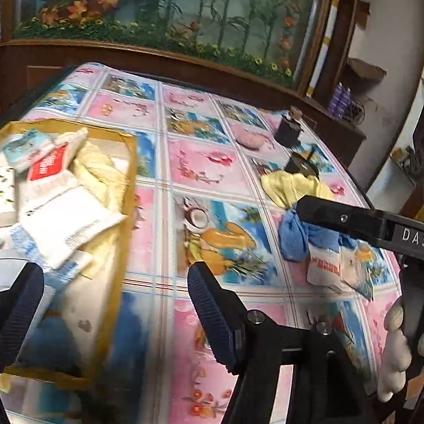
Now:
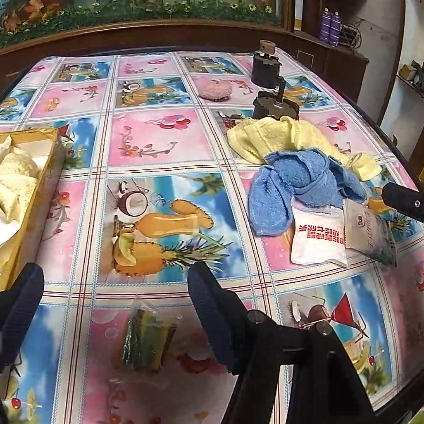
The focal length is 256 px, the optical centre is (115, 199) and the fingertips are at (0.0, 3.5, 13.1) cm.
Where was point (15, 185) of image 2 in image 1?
[108, 176]
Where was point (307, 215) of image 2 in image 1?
[317, 252]
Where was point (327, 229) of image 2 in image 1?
[330, 264]
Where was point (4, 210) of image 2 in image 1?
[96, 197]
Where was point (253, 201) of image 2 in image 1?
[282, 234]
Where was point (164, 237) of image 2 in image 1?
[223, 248]
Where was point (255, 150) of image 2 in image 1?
[284, 197]
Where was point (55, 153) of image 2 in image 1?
[134, 158]
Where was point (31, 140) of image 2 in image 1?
[104, 138]
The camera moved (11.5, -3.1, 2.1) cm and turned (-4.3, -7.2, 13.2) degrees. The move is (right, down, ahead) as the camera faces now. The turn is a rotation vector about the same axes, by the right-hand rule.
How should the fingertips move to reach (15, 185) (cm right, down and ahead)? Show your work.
Match in image 1: (108, 176)
Lens distortion: small
Corrected for the turn = (108, 176) rotated by (4.3, 7.2, -13.2) degrees = (133, 155)
Parallax in x = 133 - 15 = 118 px
Pixels from centre = 133 - 115 = 18 px
Depth = (focal length * move right - pixels from centre * move ahead) / parallax = (256 * 11.5 - 18 * 2.1) / 118 = (2944 - 37.8) / 118 = 2906.2 / 118 = 24.6 cm
Right of the camera: about -10.1 cm
Down from the camera: about -1.4 cm
From the fingertips = (right, down, depth) - fingertips = (-10.1, -1.4, 24.6) - (0.0, 3.5, 13.1) = (-10.1, -4.9, 11.5) cm
Would the fingertips close on that exact spot? no
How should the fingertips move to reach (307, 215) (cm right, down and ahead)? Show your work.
Match in image 1: (317, 252)
Lens distortion: too large to triangulate
Depth: about 20.0 cm
Right of the camera: about 19.1 cm
Down from the camera: about 1.7 cm
From the fingertips = (right, down, depth) - fingertips = (19.1, 1.7, 20.0) - (0.0, 3.5, 13.1) = (19.1, -1.8, 6.9) cm
Would the fingertips close on that exact spot? no
